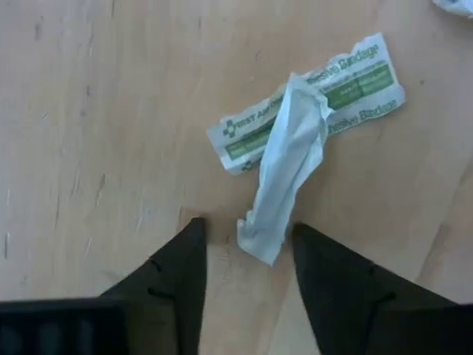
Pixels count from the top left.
Operator: If the wrist camera were aimed at the green-printed packet at pixel (361, 86), which way should it pan to aim at the twisted white strip at pixel (287, 162), left or right?
Robot: left
Operator: Pushing the twisted white strip at pixel (287, 162) over toward the green-printed packet at pixel (361, 86): left or right, camera view?
Robot: right
